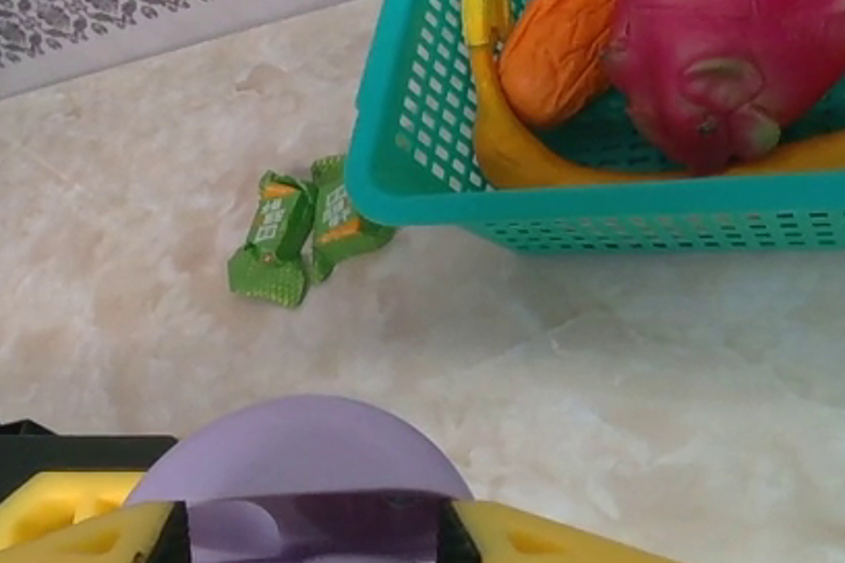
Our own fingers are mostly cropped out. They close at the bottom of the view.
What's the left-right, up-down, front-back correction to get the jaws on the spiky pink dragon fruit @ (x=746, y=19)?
Right by 16.7 cm; up by 1.2 cm; forward by 24.4 cm
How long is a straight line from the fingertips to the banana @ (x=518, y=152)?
32.5 cm
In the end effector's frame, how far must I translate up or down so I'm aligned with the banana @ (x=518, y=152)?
Down by 6.3 cm
